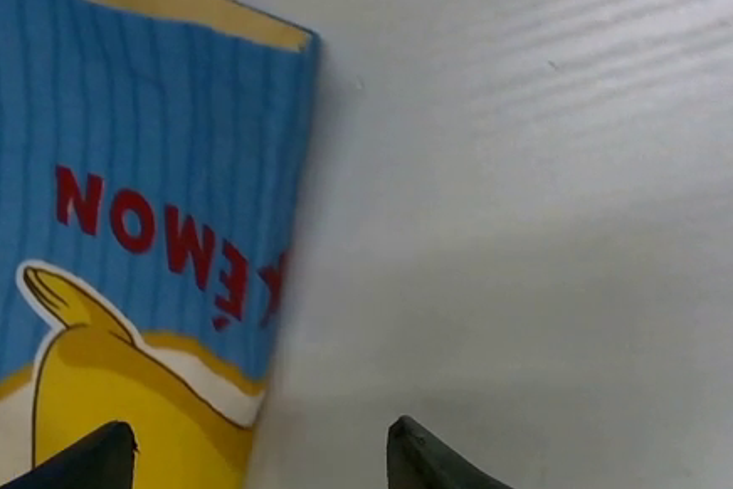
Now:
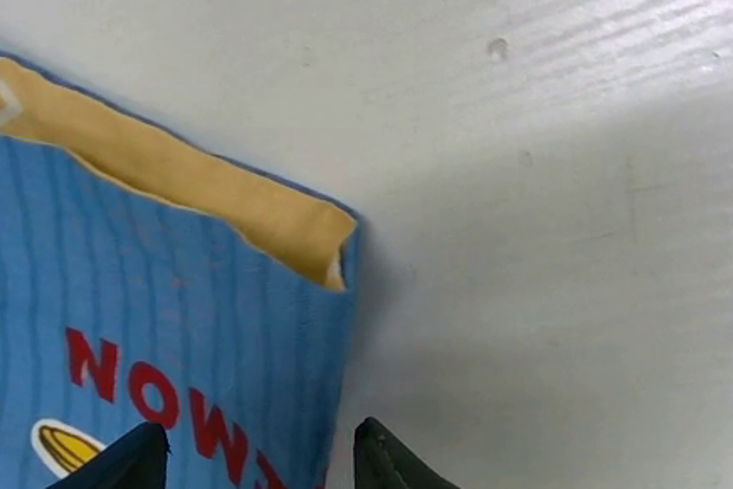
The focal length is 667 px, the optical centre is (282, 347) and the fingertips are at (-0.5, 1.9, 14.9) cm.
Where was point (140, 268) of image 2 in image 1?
[128, 94]
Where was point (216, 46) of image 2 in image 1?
out of view
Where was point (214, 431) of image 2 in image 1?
[185, 242]
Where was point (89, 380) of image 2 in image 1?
[74, 216]
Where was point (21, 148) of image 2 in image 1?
out of view
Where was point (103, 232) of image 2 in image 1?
[96, 65]
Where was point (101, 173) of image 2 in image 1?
[99, 2]
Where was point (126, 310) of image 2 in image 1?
[113, 139]
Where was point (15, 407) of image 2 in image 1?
[3, 246]
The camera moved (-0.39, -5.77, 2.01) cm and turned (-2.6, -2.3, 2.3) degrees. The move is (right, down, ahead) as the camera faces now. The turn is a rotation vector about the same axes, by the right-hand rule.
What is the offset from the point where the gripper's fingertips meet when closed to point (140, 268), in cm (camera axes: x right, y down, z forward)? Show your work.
In image 1: (128, 94)
Lens distortion: small
With the camera's turn undone = (128, 94) rotated by (2.6, 2.3, -2.3) degrees = (143, 67)
Parallax in y = 67 - 268 = -201 px
Pixels from centre = 67 - 347 = -280 px
Depth = (focal length * move down - pixels from centre * move ahead) / parallax = (667 * (-5.77) - (-280) * 2.01) / (-201) = (-3848.59 - (-562.8)) / (-201) = -3285.79 / (-201) = 16.3 cm
Right of the camera = (x - centre x) * depth / focal length = (140 - 282) * 16.3 / 667 = -3.5 cm
Down from the camera = (y - centre y) * depth / focal length = (268 - 347) * 16.3 / 667 = -1.9 cm
Offset = (right, down, depth) - fingertips = (-3.5, -1.9, 16.3) - (-0.5, 1.9, 14.9) = (-3.0, -3.8, 1.4) cm
Between the fingers? no
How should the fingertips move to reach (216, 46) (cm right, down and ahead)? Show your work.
In image 1: out of view, so can't triangulate
Depth ~ 14.6 cm
Right of the camera = (x - centre x) * depth / focal length = (216 - 282) * 14.6 / 667 = -1.4 cm
Down from the camera = (y - centre y) * depth / focal length = (46 - 347) * 14.6 / 667 = -6.6 cm
Offset = (right, down, depth) - fingertips = (-1.4, -6.6, 14.6) - (-0.5, 1.9, 14.9) = (-0.9, -8.5, -0.3) cm
Between the fingers? no
